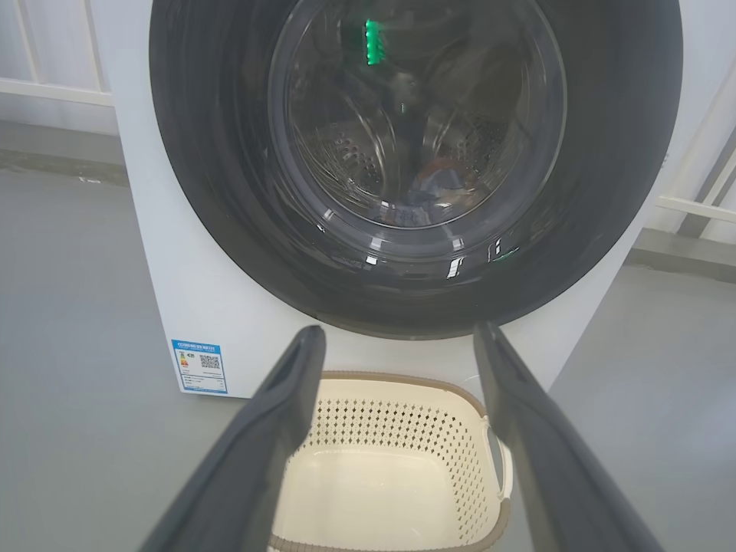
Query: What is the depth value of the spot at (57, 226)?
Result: Around 0.886 m
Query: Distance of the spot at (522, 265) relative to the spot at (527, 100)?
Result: Around 0.174 m
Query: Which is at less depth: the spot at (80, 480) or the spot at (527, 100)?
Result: The spot at (527, 100)
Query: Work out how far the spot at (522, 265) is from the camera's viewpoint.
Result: Around 0.403 m
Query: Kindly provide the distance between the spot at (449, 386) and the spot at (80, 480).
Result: Around 0.492 m
